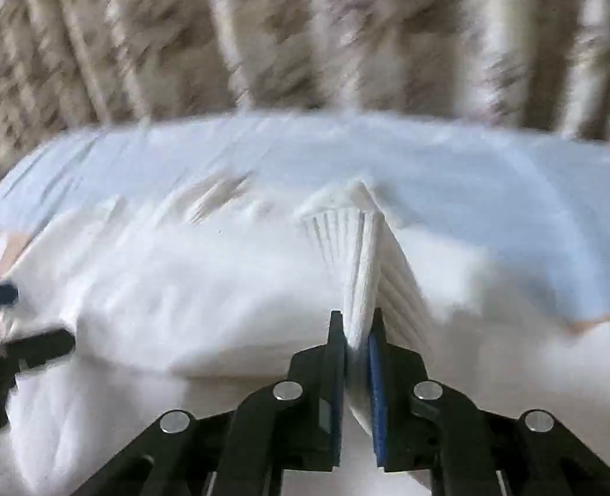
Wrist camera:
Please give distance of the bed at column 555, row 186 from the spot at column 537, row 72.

28.4 cm.

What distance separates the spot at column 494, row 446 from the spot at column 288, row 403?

4.5 cm.

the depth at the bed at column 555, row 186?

23.3 cm.

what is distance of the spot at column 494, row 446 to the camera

5.8 cm.

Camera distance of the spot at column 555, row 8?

31.7 cm.

